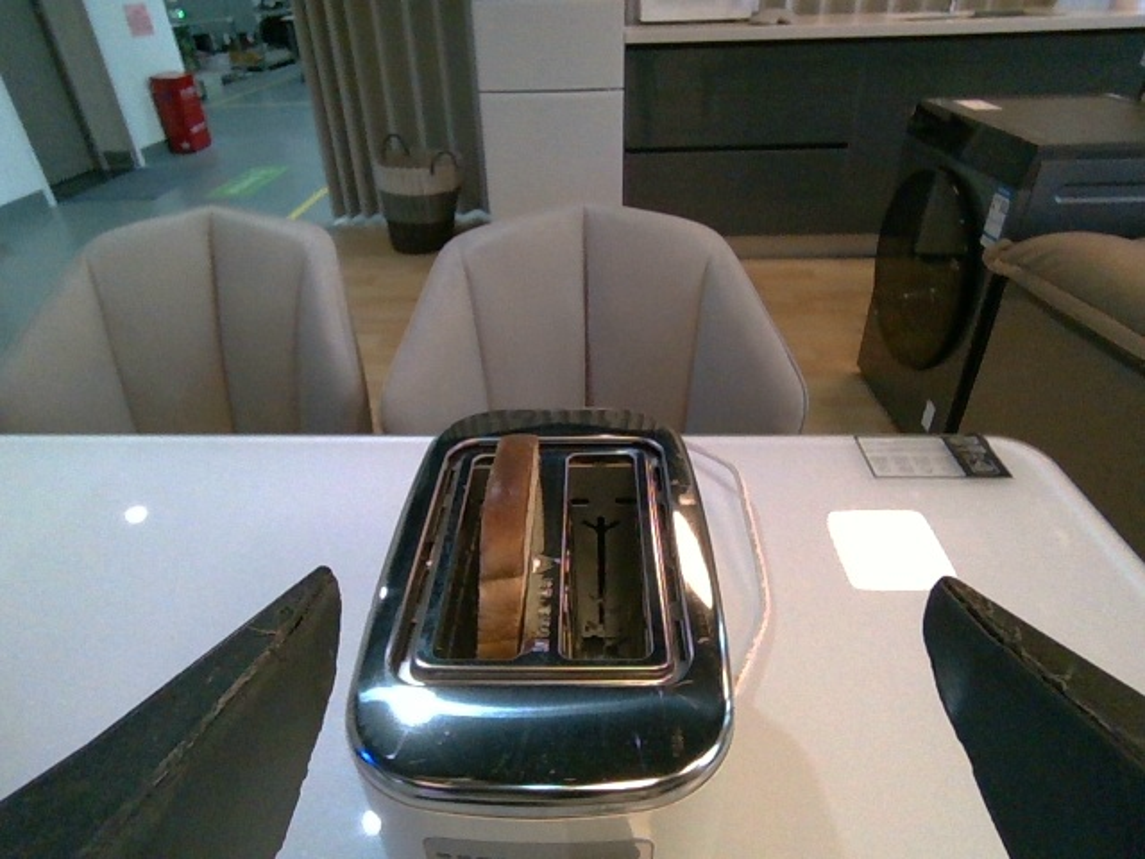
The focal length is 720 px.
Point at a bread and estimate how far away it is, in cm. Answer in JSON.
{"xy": [510, 539], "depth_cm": 29.6}
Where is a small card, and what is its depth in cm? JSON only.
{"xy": [931, 457], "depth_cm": 72.2}
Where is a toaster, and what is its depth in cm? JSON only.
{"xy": [539, 718], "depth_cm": 26.4}
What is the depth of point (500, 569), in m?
0.29
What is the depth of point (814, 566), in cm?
59.7
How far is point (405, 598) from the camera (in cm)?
31.7
